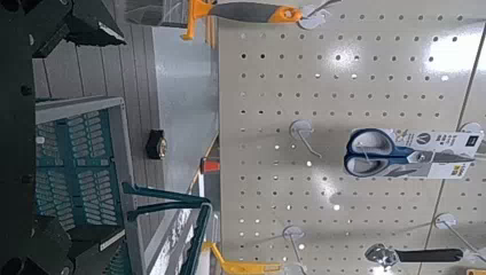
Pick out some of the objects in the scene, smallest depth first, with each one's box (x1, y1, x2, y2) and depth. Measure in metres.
- orange and gray tool: [182, 0, 303, 40]; 0.312 m
- blue handled scissors: [344, 128, 475, 178]; 0.332 m
- black handled kitchen tool: [364, 244, 463, 268]; 0.373 m
- metal pegboard hook: [290, 119, 322, 158]; 0.410 m
- metal pegboard hook: [434, 213, 486, 262]; 0.461 m
- metal pegboard hook: [282, 226, 307, 275]; 0.470 m
- small black object: [146, 129, 167, 159]; 0.809 m

